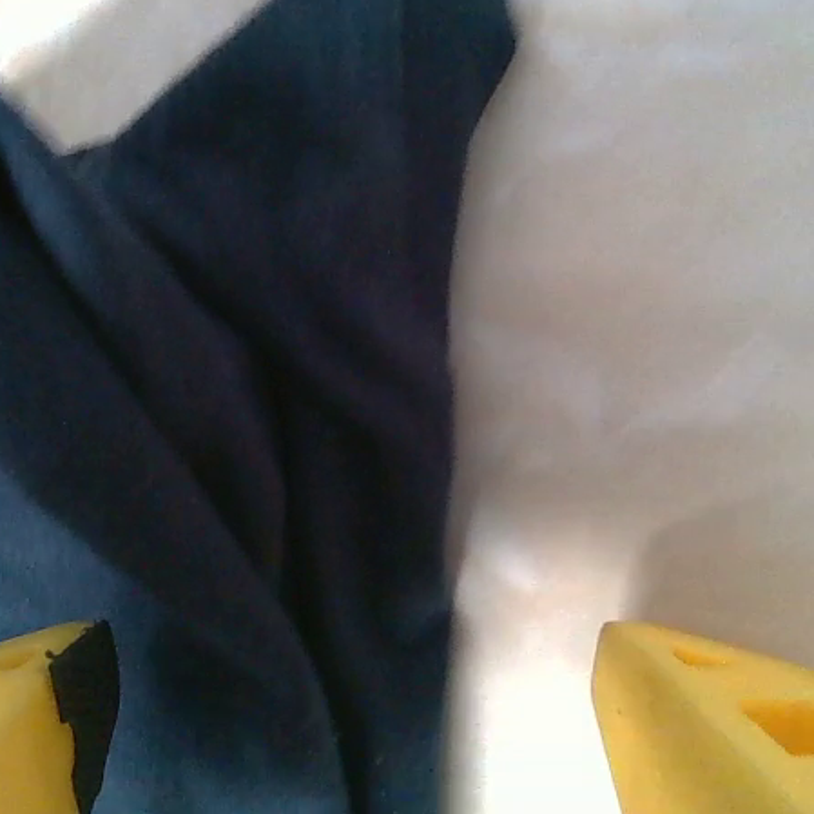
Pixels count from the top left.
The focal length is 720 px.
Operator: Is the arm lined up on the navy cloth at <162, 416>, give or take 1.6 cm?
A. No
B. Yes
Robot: A
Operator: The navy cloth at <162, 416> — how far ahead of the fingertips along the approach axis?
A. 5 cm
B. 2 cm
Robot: B
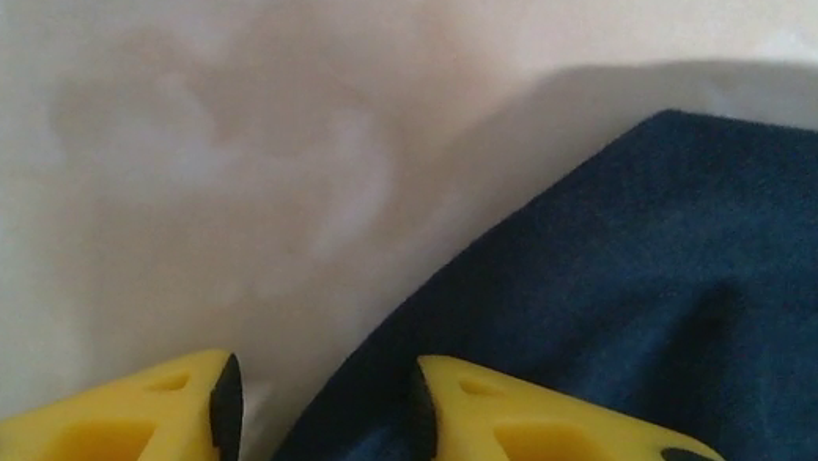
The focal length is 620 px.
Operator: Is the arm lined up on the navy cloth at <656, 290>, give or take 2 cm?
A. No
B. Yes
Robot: A
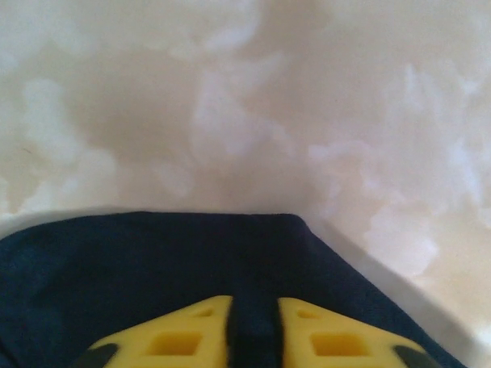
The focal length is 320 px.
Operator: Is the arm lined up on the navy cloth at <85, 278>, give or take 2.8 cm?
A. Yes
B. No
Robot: B
